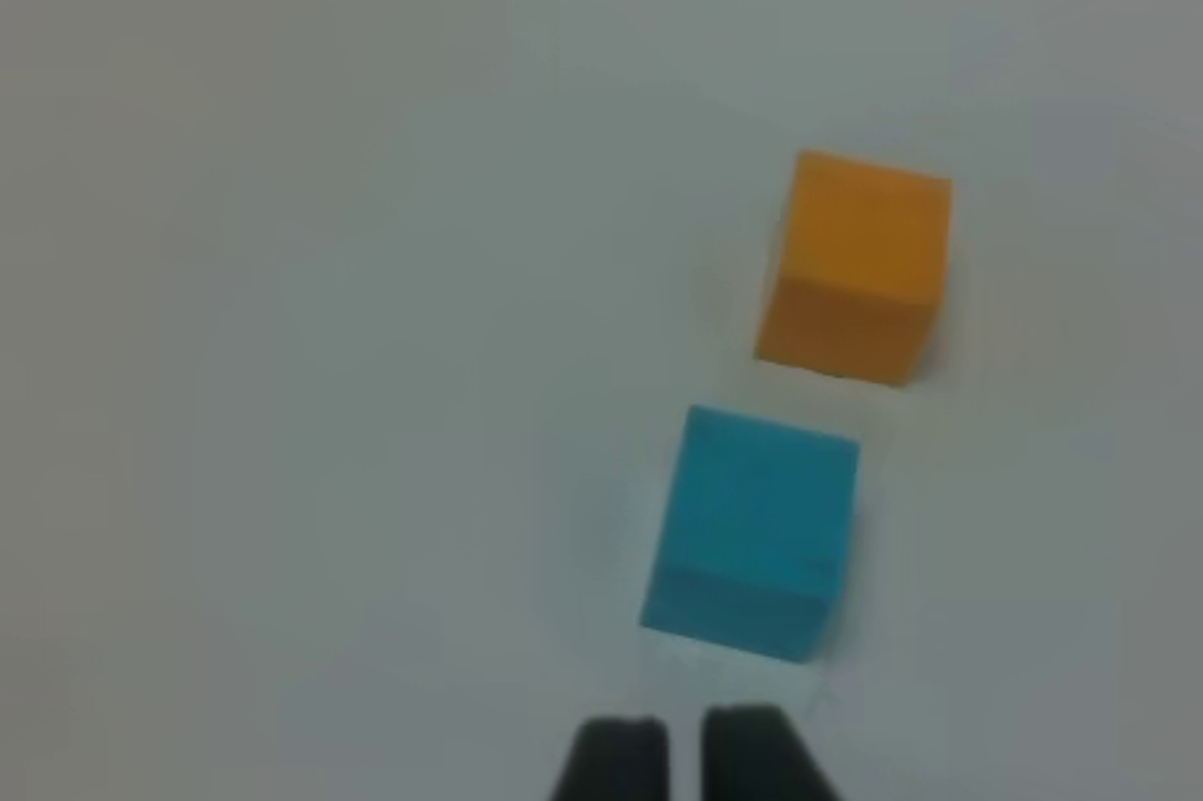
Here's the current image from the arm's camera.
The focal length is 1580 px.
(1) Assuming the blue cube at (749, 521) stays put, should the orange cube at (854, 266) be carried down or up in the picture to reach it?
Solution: Down.
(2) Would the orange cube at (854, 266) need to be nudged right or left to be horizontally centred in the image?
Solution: Left.
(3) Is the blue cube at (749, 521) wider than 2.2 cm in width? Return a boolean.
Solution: True
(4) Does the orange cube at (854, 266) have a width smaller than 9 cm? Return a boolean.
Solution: True
